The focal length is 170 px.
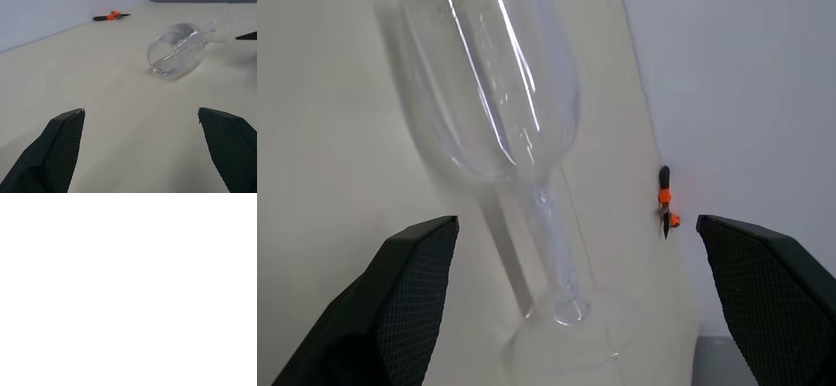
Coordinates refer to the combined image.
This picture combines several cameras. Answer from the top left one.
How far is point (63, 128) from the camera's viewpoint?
71mm

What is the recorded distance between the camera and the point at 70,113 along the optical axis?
0.289 feet

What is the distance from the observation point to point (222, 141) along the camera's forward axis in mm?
77

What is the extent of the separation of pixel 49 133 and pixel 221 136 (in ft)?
0.251

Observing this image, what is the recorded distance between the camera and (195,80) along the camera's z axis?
0.266 meters

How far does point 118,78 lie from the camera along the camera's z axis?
29.9 centimetres

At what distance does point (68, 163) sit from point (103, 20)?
2.378 ft

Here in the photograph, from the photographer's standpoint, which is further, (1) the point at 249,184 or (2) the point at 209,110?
(2) the point at 209,110

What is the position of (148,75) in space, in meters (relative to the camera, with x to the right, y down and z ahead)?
(0.035, -0.036, 0.292)

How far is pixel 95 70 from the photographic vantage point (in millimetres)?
337

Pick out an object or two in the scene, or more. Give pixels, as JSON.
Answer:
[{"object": "wine glass", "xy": [177, 54]}]

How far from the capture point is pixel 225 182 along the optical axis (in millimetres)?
76

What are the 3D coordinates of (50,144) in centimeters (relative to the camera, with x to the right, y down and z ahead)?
(-2.9, 1.8, 6.2)

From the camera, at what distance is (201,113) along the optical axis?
0.099m

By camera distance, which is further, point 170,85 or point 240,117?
point 170,85

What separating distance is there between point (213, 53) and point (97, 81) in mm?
228

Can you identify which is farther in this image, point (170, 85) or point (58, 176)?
point (170, 85)

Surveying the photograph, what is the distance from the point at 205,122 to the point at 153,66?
8.43 inches
